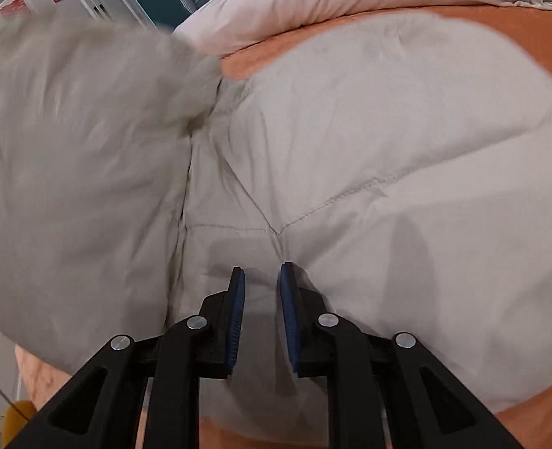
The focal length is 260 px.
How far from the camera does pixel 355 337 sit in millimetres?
67

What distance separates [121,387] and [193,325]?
0.103 feet

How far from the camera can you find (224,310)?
0.083 m

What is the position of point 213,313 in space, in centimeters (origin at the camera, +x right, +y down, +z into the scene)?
(-2.1, 3.1, 8.4)

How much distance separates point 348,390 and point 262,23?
87.4cm

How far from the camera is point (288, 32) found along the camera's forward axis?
2.044 feet

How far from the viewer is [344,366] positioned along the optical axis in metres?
0.057

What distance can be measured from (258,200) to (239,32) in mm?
798

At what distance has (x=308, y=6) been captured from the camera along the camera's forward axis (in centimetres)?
53.2

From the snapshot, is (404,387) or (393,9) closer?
(404,387)

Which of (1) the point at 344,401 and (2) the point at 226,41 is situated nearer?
(1) the point at 344,401

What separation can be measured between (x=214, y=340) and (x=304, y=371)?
2.8 cm

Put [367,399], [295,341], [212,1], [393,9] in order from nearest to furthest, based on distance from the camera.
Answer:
[367,399] < [295,341] < [393,9] < [212,1]

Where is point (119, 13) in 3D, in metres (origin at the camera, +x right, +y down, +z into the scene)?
(-1.159, -1.554, 1.125)

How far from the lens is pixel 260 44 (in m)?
0.666

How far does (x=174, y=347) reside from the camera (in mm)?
62

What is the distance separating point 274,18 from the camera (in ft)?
1.943

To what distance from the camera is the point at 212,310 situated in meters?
0.085

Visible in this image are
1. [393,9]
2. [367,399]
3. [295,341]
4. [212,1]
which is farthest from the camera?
[212,1]

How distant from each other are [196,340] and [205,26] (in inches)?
37.77

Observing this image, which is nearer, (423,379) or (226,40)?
(423,379)

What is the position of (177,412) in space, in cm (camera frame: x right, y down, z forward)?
(-2.1, 4.2, 4.2)

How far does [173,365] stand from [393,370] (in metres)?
0.060
